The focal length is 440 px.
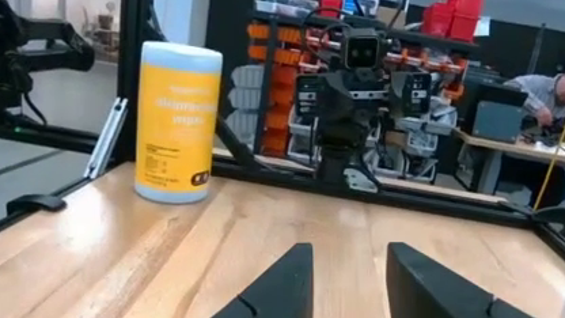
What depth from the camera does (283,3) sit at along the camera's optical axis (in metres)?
2.80

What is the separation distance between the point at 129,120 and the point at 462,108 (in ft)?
6.50

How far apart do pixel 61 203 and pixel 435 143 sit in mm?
2039

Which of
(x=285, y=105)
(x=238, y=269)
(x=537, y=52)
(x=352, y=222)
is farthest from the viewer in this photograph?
(x=537, y=52)

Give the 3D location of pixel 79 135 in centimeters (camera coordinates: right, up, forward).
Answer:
(-37.0, 4.2, 82.3)

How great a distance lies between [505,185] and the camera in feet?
8.72

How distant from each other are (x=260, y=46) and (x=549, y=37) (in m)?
3.28

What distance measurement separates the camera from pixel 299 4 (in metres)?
2.77

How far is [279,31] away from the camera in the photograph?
2675 mm

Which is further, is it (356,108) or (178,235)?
(356,108)

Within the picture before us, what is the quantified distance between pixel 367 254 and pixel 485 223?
0.31 meters

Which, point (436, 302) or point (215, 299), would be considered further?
point (215, 299)

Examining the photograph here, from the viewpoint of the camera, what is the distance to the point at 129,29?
721 millimetres

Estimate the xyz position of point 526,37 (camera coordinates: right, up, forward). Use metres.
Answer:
(2.499, 1.245, 4.411)

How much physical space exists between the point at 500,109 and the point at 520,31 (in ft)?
9.32

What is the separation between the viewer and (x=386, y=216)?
27.69 inches

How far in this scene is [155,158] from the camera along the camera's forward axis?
0.61 metres

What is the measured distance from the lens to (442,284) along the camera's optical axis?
7.8 centimetres

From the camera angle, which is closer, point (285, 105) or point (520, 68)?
point (285, 105)

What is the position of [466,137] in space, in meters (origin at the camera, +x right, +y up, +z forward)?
(0.943, 0.108, 2.205)

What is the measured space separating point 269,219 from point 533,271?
0.37 m

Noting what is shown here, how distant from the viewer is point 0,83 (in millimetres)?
784

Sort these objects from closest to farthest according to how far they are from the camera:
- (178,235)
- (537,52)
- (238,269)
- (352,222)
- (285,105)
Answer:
(238,269)
(178,235)
(352,222)
(285,105)
(537,52)
